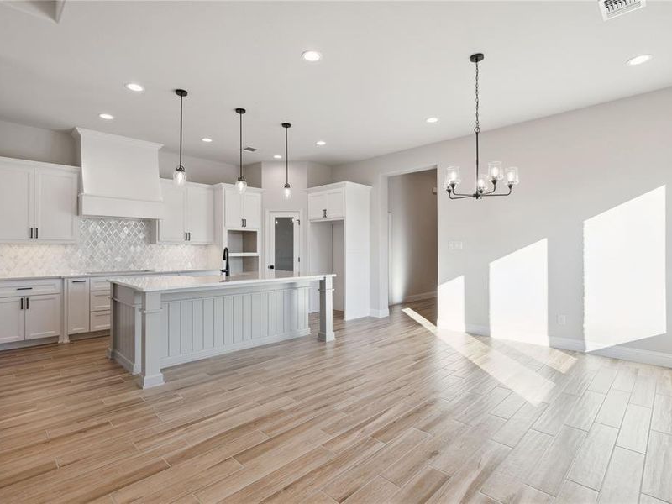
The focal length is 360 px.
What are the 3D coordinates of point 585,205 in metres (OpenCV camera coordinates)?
(2.98, -0.56, 4.30)

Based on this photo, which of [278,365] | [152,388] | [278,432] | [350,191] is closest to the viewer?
[278,432]

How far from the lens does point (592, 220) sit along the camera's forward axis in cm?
425

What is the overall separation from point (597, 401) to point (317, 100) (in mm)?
3943

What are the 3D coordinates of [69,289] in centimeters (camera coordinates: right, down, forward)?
(-356, 50, 479)

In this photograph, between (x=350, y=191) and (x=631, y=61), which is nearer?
(x=631, y=61)

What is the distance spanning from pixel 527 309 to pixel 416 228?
4.03 metres

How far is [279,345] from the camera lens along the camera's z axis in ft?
14.8

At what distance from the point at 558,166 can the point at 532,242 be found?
990 millimetres

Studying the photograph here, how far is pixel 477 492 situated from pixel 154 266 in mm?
5729

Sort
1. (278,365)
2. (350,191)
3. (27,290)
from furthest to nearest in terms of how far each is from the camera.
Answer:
(350,191), (27,290), (278,365)

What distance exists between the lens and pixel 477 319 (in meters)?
5.26

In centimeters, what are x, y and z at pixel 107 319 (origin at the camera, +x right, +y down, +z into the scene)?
(-326, 97, 512)

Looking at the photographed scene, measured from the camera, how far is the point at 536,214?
4.70 meters

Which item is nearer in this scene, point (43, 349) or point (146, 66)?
point (146, 66)

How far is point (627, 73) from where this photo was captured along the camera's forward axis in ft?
11.4

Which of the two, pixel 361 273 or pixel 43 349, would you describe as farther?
pixel 361 273

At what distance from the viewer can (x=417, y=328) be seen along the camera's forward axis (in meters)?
5.56

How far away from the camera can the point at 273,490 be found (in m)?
1.86

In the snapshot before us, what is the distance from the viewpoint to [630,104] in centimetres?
400

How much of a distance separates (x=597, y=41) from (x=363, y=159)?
4.19 metres

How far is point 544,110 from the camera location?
438 cm

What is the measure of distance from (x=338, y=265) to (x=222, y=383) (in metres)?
4.31
